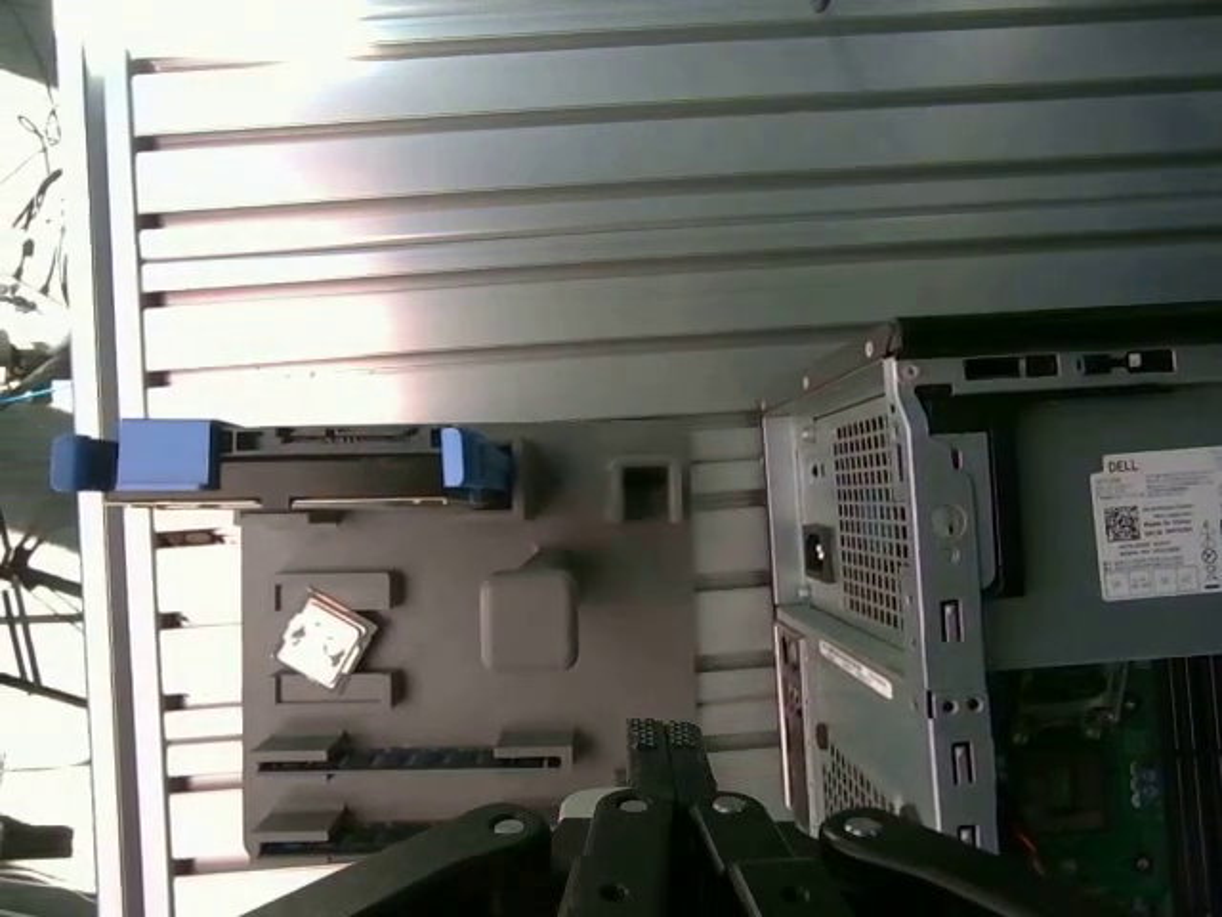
Input: If a radar at the camera scanned the scene, which of the small silver chip at pixel (319, 640) or the disk would give the longer echo delay?
Output: The small silver chip.
Input: Starting from the middle of the photo, should the arm slide left or right to touch the disk?
Output: Left.
Input: Moving the disk the least distance sideways to touch a side border, which border, right or left, would it touch?
Output: Left.
Input: Should the photographer's focus distance for the small silver chip at pixel (319, 640) be set nearer or farther compared with that for the disk?
Output: Farther.
